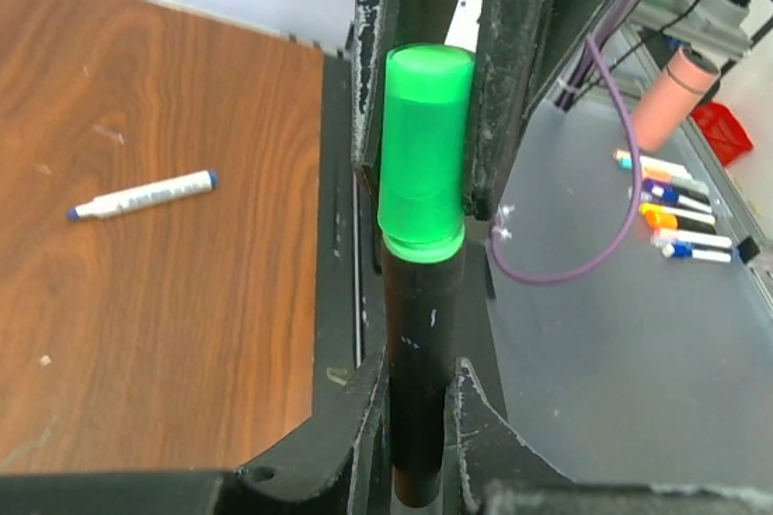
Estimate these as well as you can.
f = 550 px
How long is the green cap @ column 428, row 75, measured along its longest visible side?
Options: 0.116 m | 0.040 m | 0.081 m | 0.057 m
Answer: 0.040 m
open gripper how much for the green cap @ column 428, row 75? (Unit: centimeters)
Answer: 1.5 cm.
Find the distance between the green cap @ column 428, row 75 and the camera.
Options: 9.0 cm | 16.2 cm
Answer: 9.0 cm
